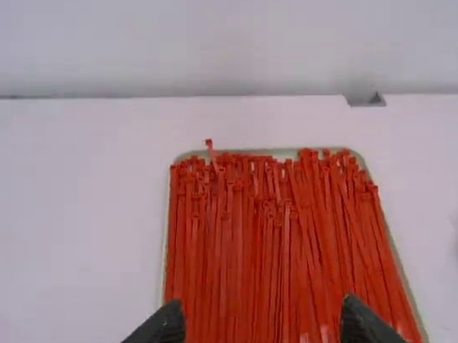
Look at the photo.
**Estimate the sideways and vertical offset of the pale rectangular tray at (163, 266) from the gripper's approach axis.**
Left by 10.5 centimeters, down by 15.3 centimeters.

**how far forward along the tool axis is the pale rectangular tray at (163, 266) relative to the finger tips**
About 21.4 centimeters.

